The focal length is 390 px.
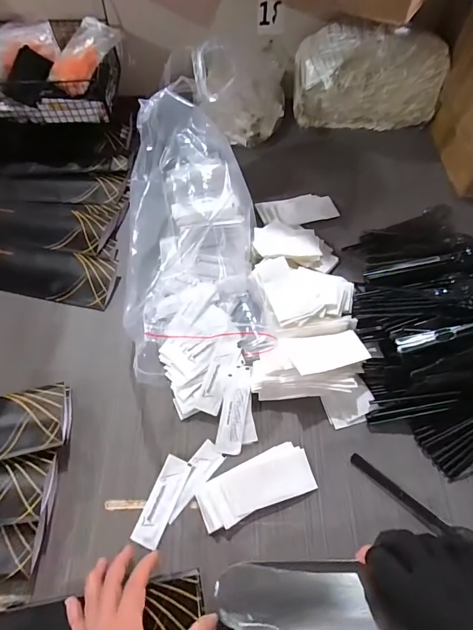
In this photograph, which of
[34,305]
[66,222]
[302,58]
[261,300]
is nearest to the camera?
[261,300]

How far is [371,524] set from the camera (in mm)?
415

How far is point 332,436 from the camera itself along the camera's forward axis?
1.535ft

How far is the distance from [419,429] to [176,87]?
0.604m

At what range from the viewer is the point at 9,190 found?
2.157 ft

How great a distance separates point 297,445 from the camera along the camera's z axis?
18.04 inches

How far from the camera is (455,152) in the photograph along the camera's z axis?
0.663 meters

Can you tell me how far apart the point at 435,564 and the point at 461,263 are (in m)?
0.380

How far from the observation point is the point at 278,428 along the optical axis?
1.553 ft

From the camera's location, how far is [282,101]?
0.751m

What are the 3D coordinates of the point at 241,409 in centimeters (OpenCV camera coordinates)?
(0.6, 11.3, 46.9)

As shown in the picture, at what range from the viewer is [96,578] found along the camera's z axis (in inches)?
14.41

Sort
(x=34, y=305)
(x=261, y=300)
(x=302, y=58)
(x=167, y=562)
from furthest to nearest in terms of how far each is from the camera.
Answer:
1. (x=302, y=58)
2. (x=34, y=305)
3. (x=261, y=300)
4. (x=167, y=562)

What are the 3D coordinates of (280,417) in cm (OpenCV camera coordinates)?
(5.4, 12.6, 48.1)

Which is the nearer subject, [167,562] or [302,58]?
[167,562]

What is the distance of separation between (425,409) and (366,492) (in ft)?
0.396

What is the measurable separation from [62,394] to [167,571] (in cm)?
22.8

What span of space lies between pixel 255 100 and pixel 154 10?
0.223 meters

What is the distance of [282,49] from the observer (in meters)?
0.728

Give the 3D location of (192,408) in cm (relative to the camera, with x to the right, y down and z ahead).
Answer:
(-5.3, 11.4, 47.7)

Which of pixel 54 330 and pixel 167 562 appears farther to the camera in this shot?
pixel 54 330

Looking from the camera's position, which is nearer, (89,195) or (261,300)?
(261,300)

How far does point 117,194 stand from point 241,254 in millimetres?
252
